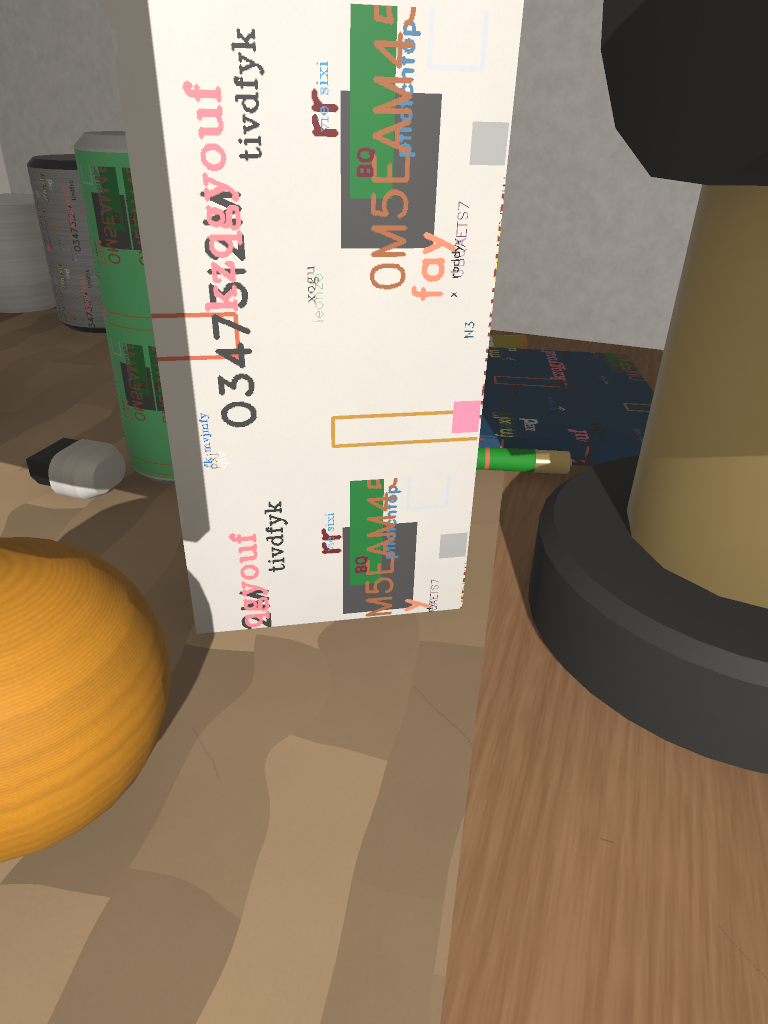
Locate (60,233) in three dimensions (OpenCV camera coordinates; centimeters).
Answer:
(-21.4, -18.4, 46.2)

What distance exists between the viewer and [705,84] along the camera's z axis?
0.464 ft

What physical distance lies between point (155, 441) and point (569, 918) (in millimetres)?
227

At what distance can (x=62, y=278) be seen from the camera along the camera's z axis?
478 mm

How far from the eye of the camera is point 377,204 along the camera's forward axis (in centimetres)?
16.5

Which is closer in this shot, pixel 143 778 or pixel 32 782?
pixel 32 782

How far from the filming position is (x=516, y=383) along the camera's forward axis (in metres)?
0.392

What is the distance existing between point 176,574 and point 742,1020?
0.196m

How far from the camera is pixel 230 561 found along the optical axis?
8.15 inches

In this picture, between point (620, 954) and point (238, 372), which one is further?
point (238, 372)

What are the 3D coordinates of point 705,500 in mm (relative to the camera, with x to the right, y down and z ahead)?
(84, -3, 182)

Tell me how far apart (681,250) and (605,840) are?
3.067 meters

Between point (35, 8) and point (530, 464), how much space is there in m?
5.057

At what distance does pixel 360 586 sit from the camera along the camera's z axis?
220mm

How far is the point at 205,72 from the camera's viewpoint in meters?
0.146

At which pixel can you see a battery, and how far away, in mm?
[523,460], 317 mm

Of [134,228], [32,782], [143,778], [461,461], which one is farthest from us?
[134,228]

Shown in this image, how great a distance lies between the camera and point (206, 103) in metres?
0.149
